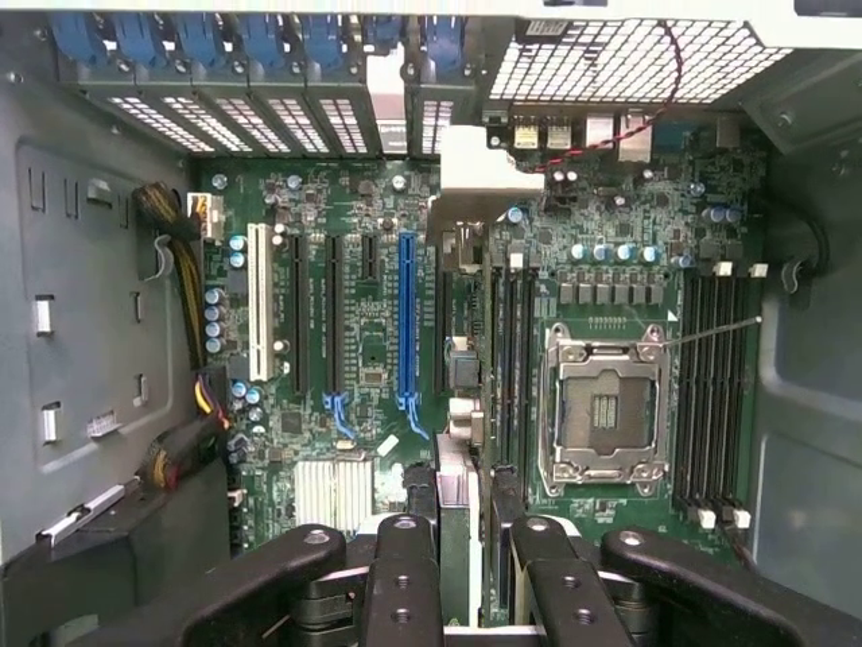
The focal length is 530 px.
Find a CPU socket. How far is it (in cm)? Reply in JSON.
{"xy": [602, 390], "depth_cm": 30.6}
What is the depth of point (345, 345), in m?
0.303
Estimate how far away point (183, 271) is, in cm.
27.8
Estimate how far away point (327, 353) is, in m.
0.300
